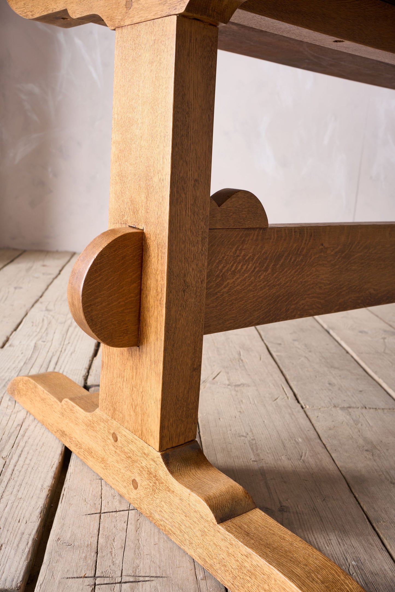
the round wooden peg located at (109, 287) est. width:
83 mm
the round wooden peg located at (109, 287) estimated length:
135 mm
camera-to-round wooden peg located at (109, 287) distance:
928 mm
